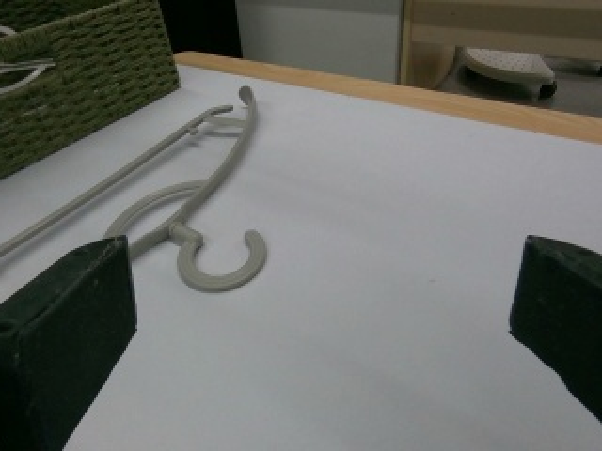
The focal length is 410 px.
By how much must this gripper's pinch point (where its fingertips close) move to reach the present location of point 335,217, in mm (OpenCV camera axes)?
(22, -13, 209)

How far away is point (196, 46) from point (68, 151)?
1.168 metres

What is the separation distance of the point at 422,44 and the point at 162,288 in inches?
61.28

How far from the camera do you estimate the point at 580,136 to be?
396 mm

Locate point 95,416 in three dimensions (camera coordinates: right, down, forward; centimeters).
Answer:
(-11.1, 10.3, 21.5)

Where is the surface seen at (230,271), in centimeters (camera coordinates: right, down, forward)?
(-5.0, 3.3, 28.8)

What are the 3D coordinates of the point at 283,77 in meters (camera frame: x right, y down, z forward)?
(-0.026, -0.206, 0.569)

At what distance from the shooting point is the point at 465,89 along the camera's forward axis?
1.822 m

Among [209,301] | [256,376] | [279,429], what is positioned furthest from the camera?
[209,301]

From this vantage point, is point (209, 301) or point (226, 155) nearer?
point (209, 301)

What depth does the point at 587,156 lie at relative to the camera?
1.159ft

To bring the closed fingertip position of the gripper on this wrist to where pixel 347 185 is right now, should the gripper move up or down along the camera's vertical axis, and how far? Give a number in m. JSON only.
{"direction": "up", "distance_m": 0.041}

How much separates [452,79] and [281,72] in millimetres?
1573

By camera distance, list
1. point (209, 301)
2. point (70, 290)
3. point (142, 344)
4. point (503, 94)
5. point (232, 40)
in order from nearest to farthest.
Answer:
point (70, 290) < point (142, 344) < point (209, 301) < point (232, 40) < point (503, 94)

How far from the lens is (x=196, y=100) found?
0.517 m

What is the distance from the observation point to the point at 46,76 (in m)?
0.414

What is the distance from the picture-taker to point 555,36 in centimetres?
122.6

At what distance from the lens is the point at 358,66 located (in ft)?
5.183

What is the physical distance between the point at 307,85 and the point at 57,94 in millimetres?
296

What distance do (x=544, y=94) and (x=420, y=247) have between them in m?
1.766

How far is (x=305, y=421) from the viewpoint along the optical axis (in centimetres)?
20.6

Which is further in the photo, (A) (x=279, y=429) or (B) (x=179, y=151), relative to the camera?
(B) (x=179, y=151)

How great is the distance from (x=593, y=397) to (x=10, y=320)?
0.326 ft

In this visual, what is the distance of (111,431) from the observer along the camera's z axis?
20.8 cm

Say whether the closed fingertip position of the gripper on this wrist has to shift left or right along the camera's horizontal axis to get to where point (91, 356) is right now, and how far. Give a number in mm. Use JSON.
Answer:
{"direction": "left", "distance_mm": 42}

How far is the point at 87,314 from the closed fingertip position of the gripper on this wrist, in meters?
0.060

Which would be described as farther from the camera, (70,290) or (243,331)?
(243,331)
